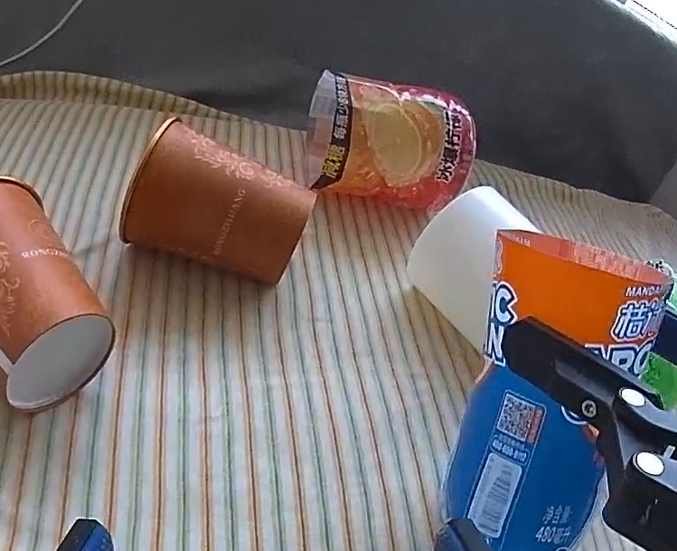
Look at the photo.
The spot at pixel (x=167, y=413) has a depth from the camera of 213 mm.
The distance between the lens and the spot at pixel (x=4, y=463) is 174 mm.
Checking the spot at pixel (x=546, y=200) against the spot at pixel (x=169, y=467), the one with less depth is the spot at pixel (x=169, y=467).
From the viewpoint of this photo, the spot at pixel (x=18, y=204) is 200 mm away.
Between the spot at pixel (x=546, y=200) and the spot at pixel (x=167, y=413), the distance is 376 mm.
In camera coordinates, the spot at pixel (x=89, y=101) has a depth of 391 mm.
